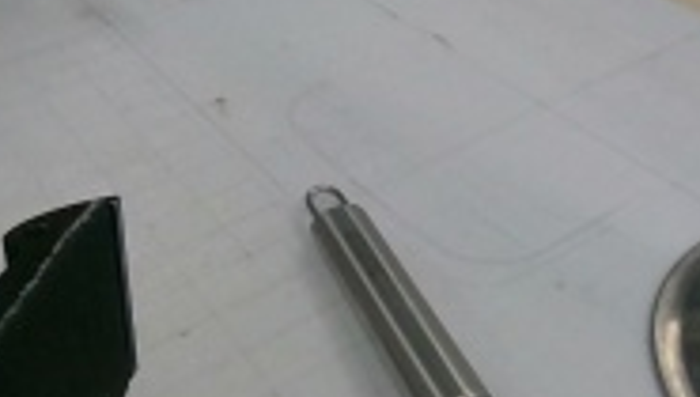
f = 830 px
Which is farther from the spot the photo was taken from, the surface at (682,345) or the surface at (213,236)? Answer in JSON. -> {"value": "surface at (213,236)"}
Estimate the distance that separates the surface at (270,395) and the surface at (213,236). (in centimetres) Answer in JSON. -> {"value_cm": 7.8}
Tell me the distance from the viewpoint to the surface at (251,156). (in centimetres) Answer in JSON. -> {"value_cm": 34.8}
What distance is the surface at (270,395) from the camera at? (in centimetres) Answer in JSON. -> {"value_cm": 25.1}
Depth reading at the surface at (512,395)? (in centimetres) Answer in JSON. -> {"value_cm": 24.8}
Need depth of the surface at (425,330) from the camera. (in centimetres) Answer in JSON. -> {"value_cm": 24.9}
